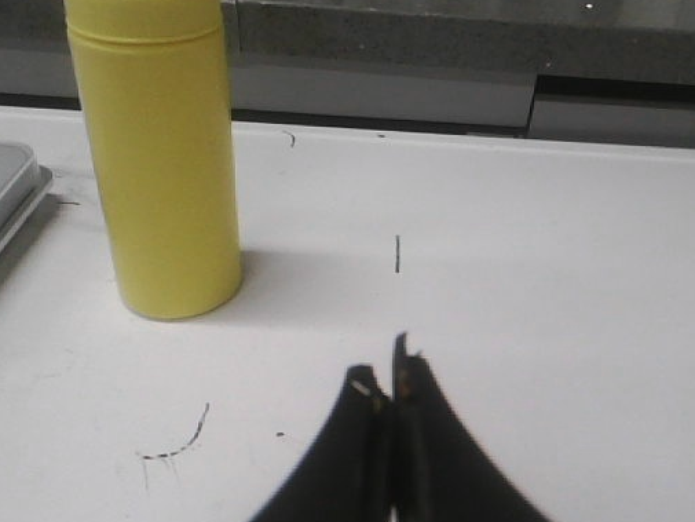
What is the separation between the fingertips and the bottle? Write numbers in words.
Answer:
eight inches
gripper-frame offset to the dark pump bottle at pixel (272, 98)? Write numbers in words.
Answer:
dark pump bottle not visible
